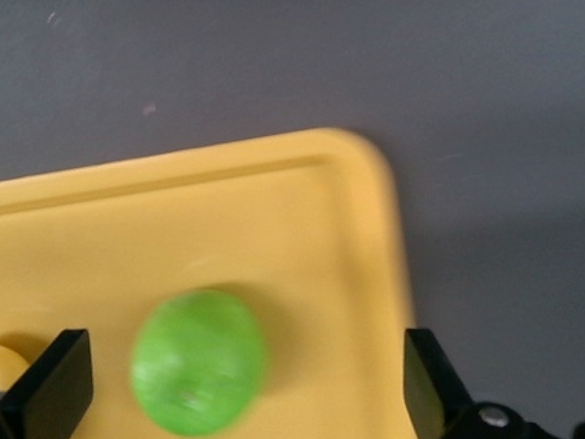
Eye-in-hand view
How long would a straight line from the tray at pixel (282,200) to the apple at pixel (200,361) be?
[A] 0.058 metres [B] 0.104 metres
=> B
